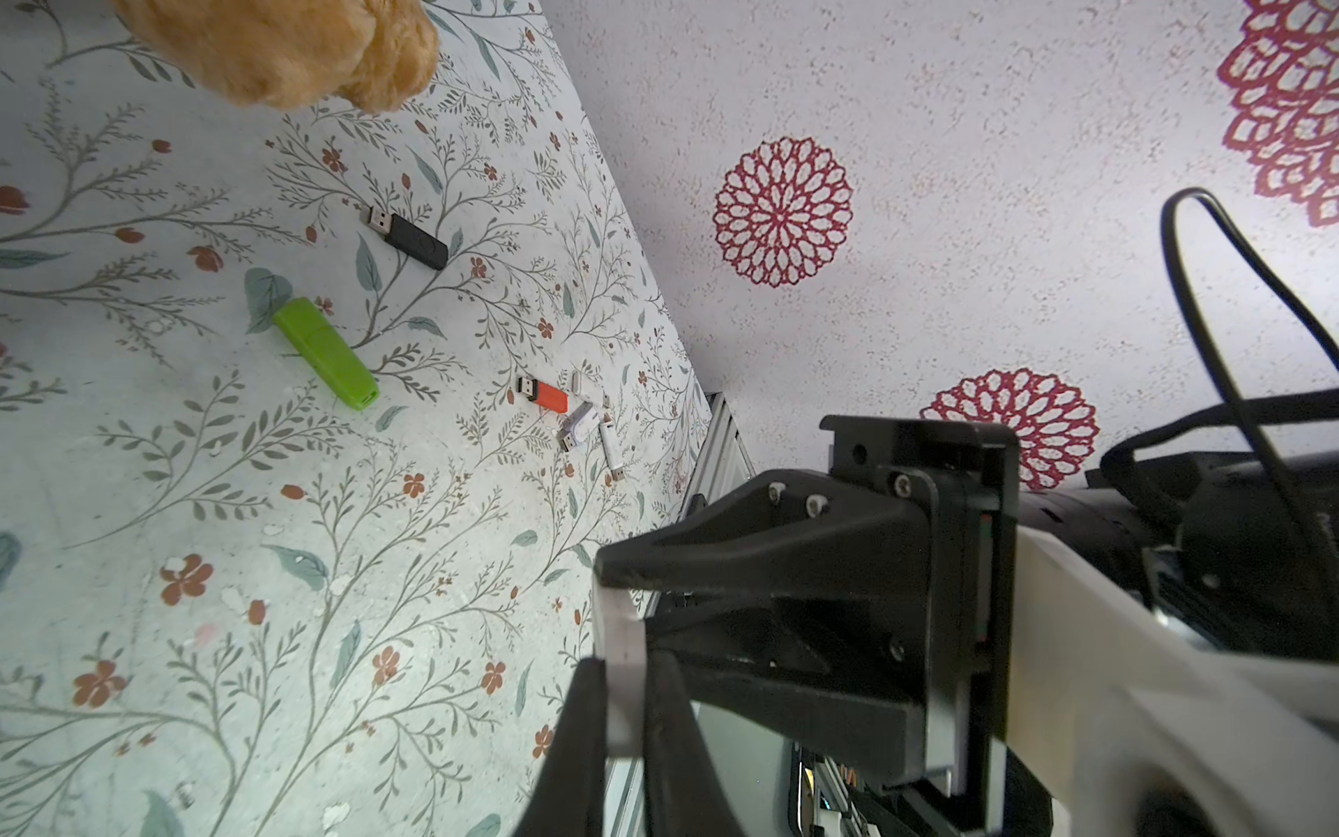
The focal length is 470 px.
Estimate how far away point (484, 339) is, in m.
0.36
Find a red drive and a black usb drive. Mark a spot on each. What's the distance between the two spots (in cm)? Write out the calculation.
Red drive: at (537, 390), depth ≈ 38.6 cm
Black usb drive: at (402, 234), depth ≈ 30.6 cm
Gap in the image plane ≈ 11.6 cm
Depth gap = 38.6 - 30.6 = 8.0 cm
Total distance = sqrt(gap in the image plane^2 + depth gap^2) = sqrt(11.6^2 + 8.0^2) = 14.1 cm
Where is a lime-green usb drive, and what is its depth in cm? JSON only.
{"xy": [300, 318], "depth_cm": 24.3}
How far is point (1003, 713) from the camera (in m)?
0.12
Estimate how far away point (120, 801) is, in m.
0.16
